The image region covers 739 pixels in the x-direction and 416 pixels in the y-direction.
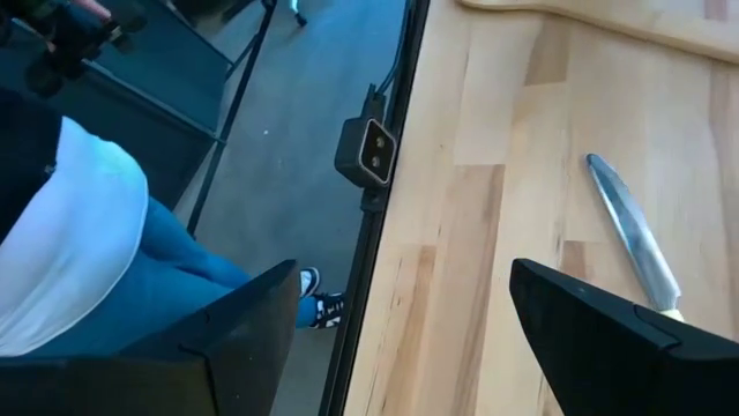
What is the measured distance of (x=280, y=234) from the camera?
1572 mm

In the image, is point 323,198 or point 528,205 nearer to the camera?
point 528,205

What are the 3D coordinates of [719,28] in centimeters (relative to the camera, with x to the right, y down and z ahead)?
(23.3, -12.3, 25.1)

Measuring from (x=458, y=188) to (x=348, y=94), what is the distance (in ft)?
4.835

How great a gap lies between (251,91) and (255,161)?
485mm

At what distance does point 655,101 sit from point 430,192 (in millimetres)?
169

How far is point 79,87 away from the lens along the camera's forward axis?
1.570 m

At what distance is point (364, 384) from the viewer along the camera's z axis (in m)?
0.281

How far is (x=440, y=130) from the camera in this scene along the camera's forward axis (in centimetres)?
33.0

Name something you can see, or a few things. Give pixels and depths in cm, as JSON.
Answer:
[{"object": "blade", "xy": [629, 242], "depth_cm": 23.0}]

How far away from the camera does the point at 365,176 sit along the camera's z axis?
303mm

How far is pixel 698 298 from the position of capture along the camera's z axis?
0.680 ft

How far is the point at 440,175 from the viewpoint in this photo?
0.313m

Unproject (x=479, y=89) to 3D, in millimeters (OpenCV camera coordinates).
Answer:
(91, -104, 325)

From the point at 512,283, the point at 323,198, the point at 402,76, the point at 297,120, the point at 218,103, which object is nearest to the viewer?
the point at 512,283

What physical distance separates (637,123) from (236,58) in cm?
242.3

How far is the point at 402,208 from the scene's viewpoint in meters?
0.319

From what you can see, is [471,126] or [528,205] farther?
[471,126]
